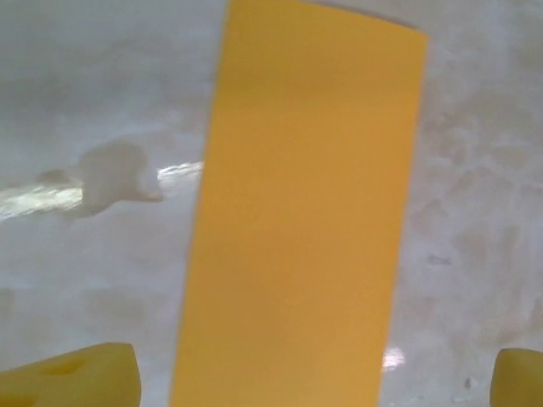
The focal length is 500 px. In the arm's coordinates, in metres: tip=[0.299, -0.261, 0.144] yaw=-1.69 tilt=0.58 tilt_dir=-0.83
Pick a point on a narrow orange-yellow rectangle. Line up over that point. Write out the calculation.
Narrow orange-yellow rectangle: at (299, 221)
Going straight down, the gripper lands at: (198, 260)
Offset right in the image ≈ 0.044 m
Offset up in the image ≈ 0.015 m
Image right, in the arm's axes = (cos(yaw), sin(yaw)) = (cos(-1.69), sin(-1.69)) = (-0.119, -0.993)
Image up, in the arm's axes = (-sin(yaw), cos(yaw)) = (0.993, -0.119)
Move = offset right * image right + offset up * image up = 0.044 * (-0.119, -0.993) + 0.015 * (0.993, -0.119) = (0.010, -0.045) m
Target = tip + move = (0.299, -0.261) + (0.010, -0.045) = (0.309, -0.306) m
Length of the move = sqrt(0.010^2 + (-0.045)^2) = 0.046 m
Lined up to begin with (within 0.02 m)? 0.046 >= 0.02, so no
